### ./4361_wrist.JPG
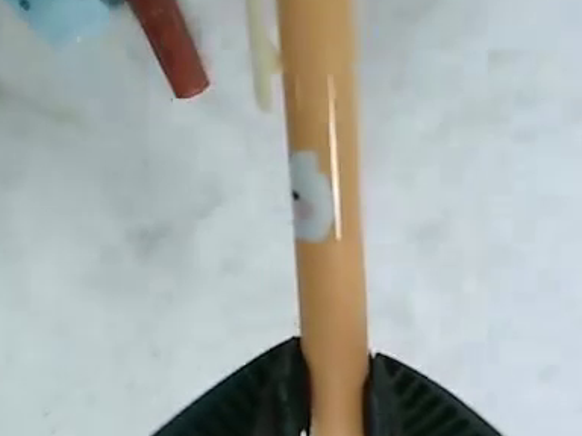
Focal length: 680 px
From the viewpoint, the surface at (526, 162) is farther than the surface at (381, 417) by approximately 6.4 cm.
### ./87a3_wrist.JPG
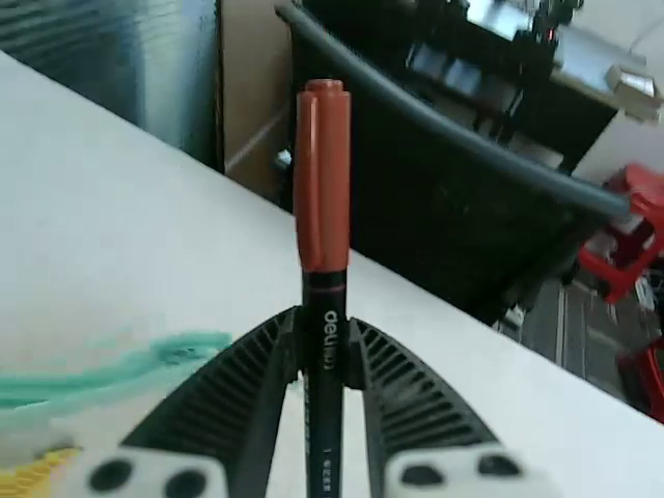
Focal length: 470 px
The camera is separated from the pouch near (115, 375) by 39.6 cm.
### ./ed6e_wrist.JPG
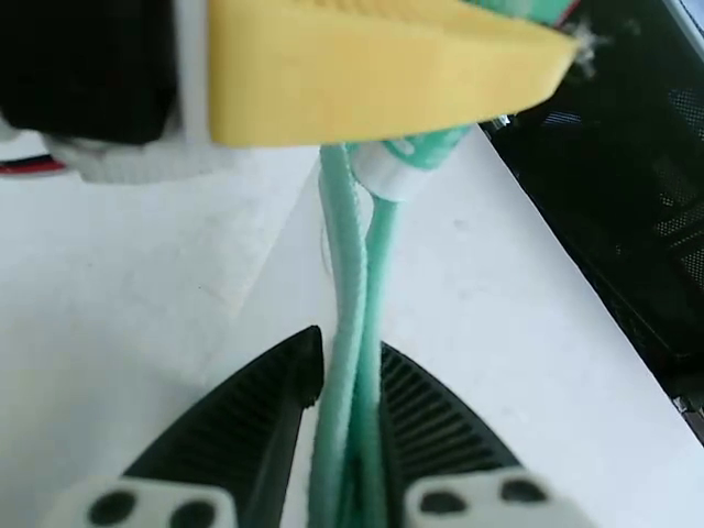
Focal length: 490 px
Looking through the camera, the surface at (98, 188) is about 28.3 cm away.
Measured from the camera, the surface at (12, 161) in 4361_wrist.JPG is 19.2 cm away.
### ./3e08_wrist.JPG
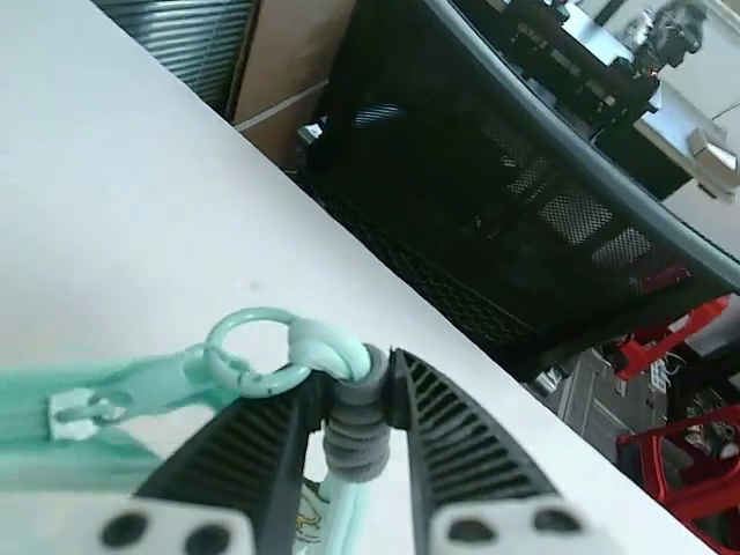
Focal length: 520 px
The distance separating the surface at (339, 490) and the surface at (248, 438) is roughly 6.5 cm.
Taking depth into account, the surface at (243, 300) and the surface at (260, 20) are 96.5 cm apart.
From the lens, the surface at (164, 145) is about 44.5 cm away.
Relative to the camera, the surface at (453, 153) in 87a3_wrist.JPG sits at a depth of 57.4 cm.
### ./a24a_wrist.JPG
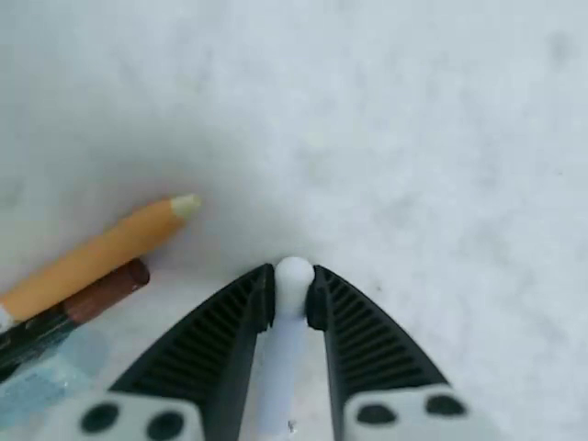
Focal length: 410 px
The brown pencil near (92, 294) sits 12.8 cm from the camera.
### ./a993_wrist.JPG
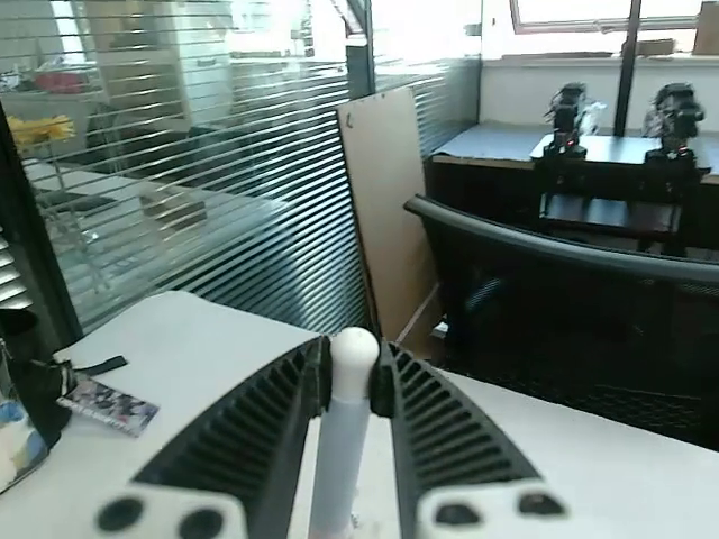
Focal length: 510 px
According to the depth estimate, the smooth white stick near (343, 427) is 13.6 cm from the camera.
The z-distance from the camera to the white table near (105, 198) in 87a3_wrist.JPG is 53.5 cm.
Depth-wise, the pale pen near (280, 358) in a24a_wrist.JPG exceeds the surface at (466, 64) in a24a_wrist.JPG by 3.9 cm.
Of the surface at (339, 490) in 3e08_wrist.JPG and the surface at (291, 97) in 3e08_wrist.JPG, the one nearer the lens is the surface at (339, 490) in 3e08_wrist.JPG.
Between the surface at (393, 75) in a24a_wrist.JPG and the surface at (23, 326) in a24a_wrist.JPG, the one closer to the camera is the surface at (393, 75) in a24a_wrist.JPG.
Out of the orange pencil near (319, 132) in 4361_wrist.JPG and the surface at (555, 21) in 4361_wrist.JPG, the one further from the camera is the surface at (555, 21) in 4361_wrist.JPG.
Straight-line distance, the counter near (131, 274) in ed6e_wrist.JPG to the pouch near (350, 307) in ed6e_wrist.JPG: 20.3 cm.
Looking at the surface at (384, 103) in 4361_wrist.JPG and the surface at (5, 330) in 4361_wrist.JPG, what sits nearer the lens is the surface at (384, 103) in 4361_wrist.JPG.
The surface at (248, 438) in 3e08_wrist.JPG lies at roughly 9.9 cm from the camera.
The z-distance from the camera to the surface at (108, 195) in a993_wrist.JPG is 81.4 cm.
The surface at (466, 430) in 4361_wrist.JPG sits 10.3 cm from the camera.
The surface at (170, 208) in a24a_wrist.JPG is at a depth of 11.5 cm.
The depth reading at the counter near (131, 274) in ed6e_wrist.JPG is 27.6 cm.
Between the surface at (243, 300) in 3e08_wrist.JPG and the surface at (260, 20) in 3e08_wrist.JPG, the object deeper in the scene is the surface at (260, 20) in 3e08_wrist.JPG.
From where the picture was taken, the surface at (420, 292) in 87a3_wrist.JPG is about 58.7 cm away.
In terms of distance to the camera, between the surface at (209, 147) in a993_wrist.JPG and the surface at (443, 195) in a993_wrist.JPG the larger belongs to the surface at (443, 195) in a993_wrist.JPG.
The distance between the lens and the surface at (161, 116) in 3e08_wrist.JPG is 46.3 cm.
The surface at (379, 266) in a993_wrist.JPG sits 135.6 cm from the camera.
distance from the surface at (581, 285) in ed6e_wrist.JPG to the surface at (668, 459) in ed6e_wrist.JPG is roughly 15.2 cm
